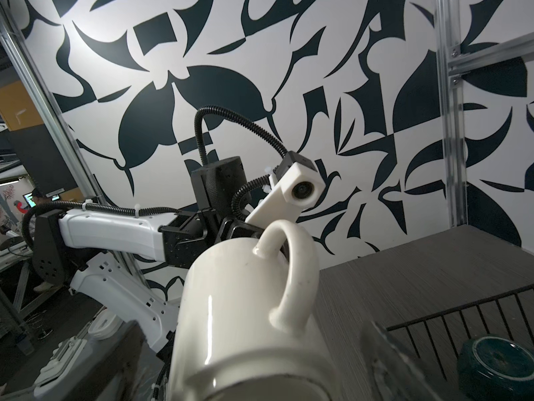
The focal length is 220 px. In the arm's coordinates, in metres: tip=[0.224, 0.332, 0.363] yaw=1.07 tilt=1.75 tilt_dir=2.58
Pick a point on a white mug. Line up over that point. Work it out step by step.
White mug: at (250, 347)
Going straight down, the gripper lands at: (249, 330)
Gap right in the picture ~ 0.000 m
Gap up in the picture ~ -0.006 m
Picture right, in the arm's axes = (cos(yaw), sin(yaw)) = (cos(1.07), sin(1.07)) = (0.480, 0.877)
Picture up, in the arm's axes = (-sin(yaw), cos(yaw)) = (-0.877, 0.480)
Move = gap right * picture right + gap up * picture up = 0.000 * (0.480, 0.877) + (-0.006) * (-0.877, 0.480) = (0.005, -0.003) m
New position = tip + move = (0.224, 0.332) + (0.005, -0.003) = (0.229, 0.329) m
Distance to move = sqrt(0.005**2 + (-0.003)**2) = 0.006 m
Already lined up (within 0.02 m)? 0.006 < 0.02, so yes
